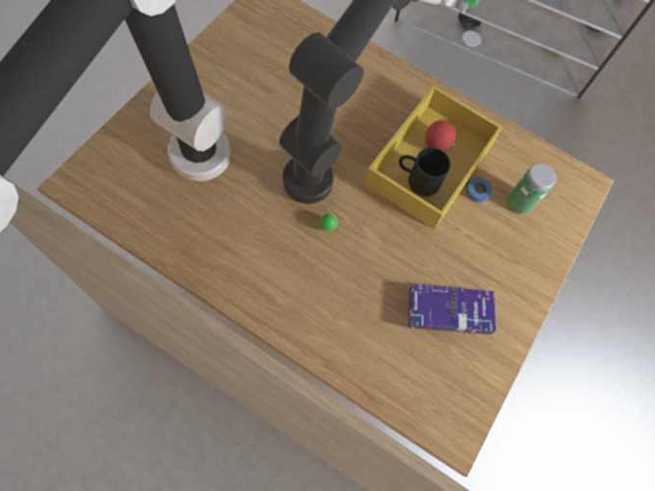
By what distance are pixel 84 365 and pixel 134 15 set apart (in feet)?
4.244

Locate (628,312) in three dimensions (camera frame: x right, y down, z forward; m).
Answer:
(1.114, 0.247, 1.995)

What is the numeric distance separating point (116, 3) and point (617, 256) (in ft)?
6.438

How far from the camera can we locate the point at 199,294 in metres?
1.196

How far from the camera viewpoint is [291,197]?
129.0cm

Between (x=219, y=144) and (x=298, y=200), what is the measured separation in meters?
0.227

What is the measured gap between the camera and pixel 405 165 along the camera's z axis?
1355mm

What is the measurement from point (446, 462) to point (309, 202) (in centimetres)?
63.3

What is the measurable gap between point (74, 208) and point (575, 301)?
5.503ft

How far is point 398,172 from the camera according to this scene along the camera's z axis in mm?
1345

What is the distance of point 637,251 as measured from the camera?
2096 mm

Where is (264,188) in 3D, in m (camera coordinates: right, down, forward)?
(-0.147, -0.134, 1.306)

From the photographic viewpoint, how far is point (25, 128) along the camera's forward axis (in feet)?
2.387

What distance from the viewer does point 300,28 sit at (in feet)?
4.930

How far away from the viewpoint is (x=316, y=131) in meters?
1.079

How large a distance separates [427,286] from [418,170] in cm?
26.6

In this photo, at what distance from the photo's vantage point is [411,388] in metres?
1.148

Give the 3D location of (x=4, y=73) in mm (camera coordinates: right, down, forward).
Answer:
(-403, -215, 710)
